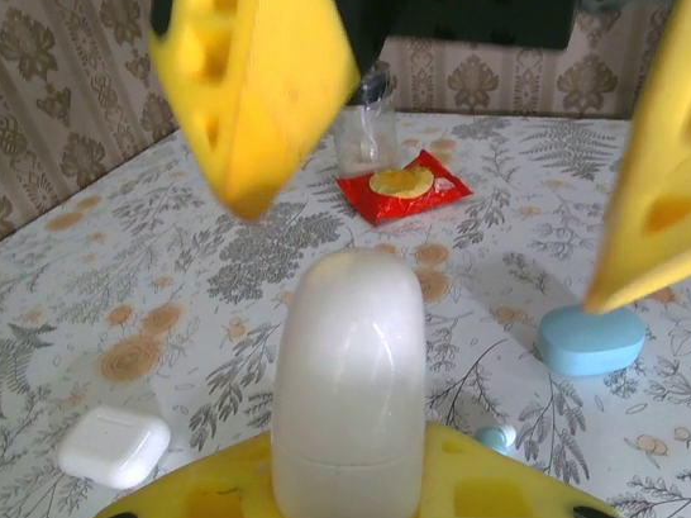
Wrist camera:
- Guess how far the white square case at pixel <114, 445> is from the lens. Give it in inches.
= 10.4
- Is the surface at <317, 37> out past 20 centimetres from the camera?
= no
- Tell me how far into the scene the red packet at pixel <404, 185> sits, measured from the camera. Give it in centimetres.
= 46.0
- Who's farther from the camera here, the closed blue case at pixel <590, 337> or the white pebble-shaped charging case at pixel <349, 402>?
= closed blue case
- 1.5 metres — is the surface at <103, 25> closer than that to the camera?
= yes
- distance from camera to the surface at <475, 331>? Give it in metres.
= 0.330
